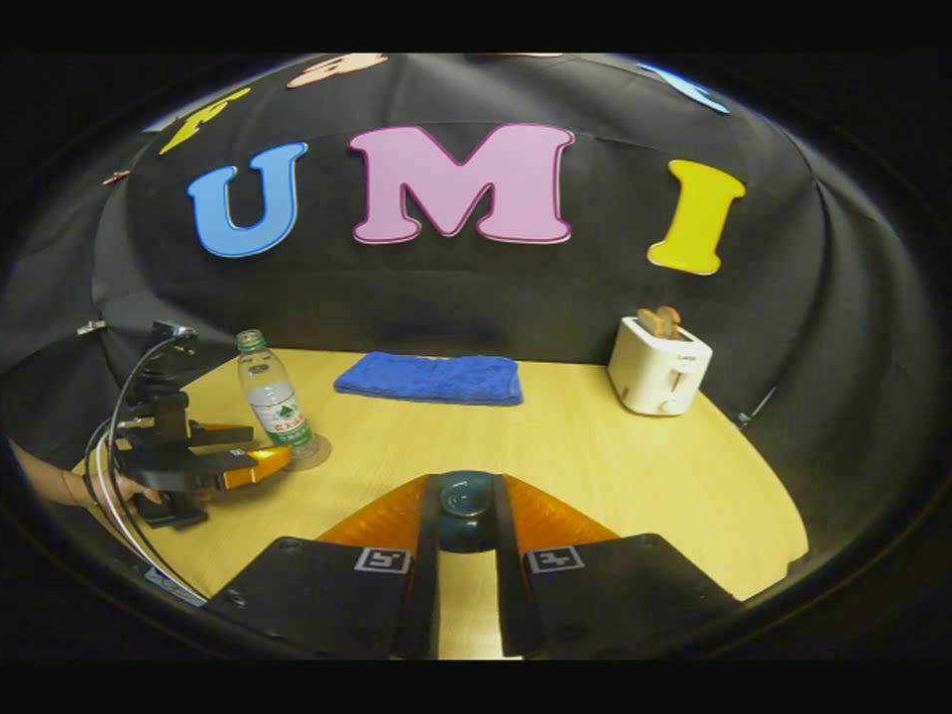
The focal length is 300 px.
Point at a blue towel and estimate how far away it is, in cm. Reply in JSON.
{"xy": [464, 380], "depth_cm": 58.1}
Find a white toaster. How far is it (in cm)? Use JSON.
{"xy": [657, 365], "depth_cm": 42.0}
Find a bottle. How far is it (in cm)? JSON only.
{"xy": [261, 370], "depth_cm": 28.1}
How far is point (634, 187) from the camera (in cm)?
33.5
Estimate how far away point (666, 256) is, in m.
0.427
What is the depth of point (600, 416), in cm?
48.7
